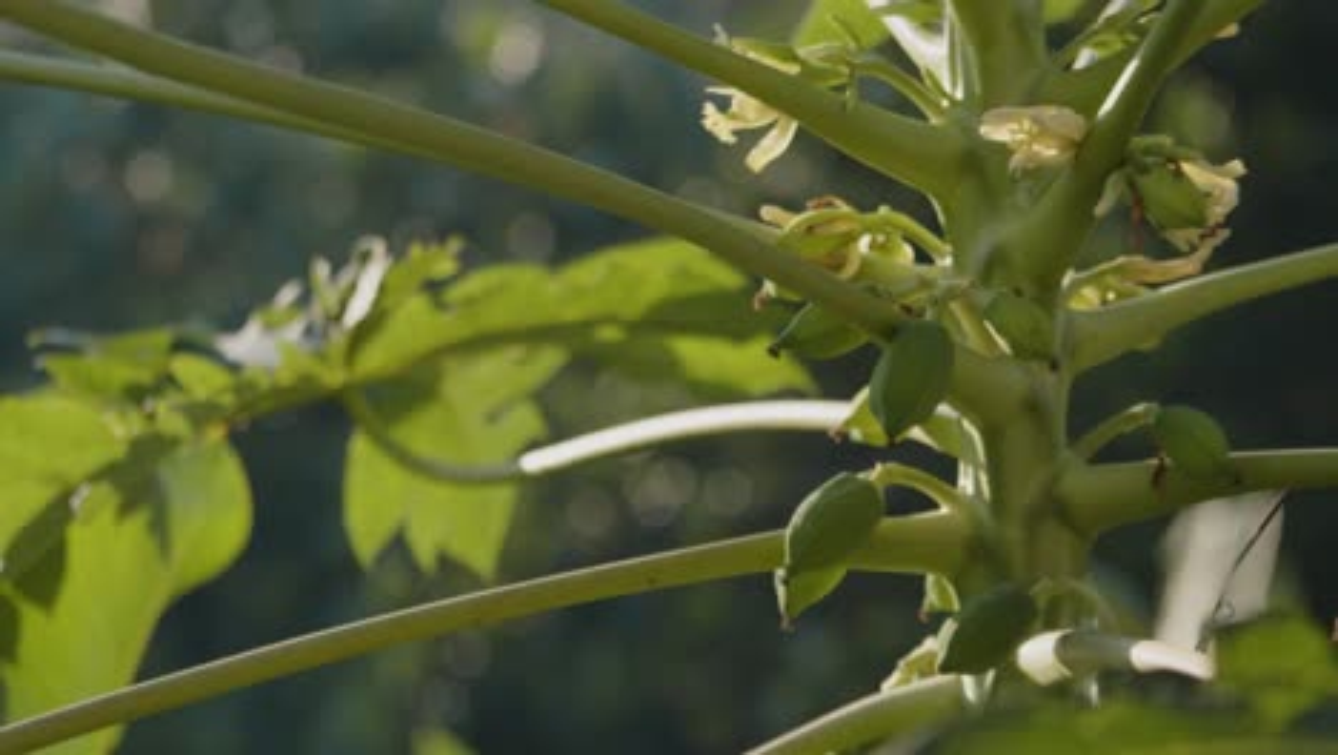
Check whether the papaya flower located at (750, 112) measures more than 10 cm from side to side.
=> No
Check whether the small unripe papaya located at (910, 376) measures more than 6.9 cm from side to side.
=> No
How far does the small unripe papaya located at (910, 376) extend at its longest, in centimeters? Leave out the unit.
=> 4.7
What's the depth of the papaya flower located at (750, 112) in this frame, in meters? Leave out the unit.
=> 1.794
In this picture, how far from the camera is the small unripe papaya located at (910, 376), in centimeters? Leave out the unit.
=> 162.5
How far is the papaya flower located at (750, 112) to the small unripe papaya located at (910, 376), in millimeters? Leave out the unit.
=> 211
